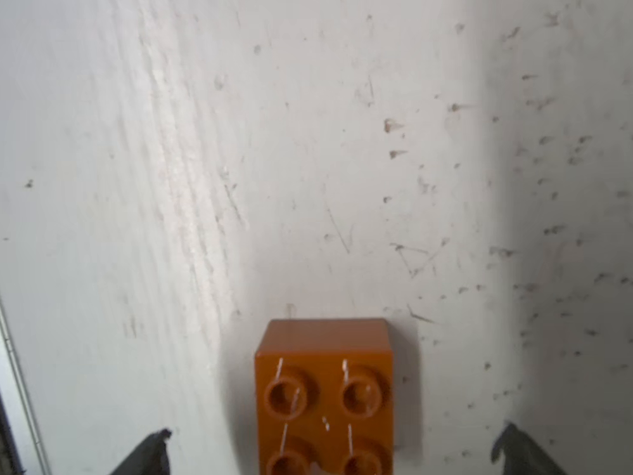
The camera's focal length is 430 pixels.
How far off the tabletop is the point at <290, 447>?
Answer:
About 2.3cm
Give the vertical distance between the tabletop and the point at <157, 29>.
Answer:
About 0.0cm
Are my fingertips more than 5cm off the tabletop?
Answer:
No
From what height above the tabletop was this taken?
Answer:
About 11.1cm
